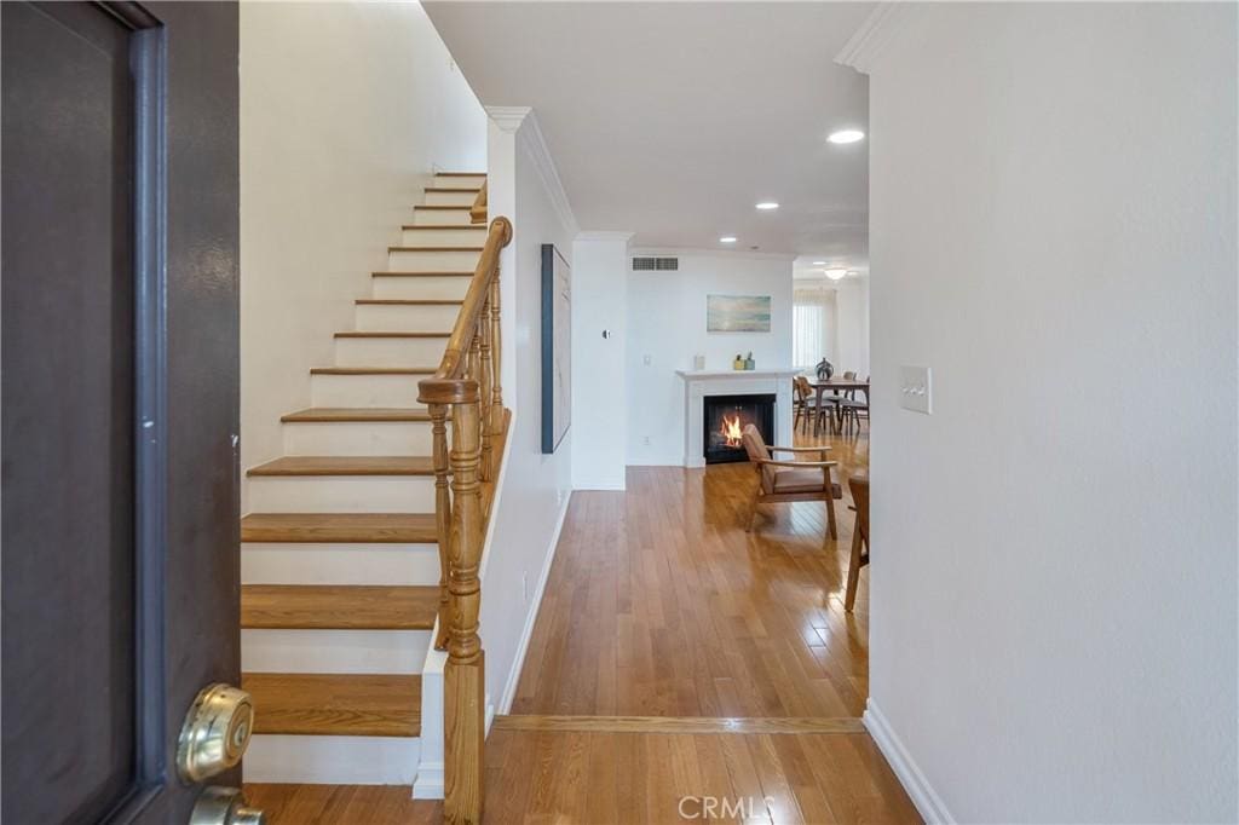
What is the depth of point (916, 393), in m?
1.651
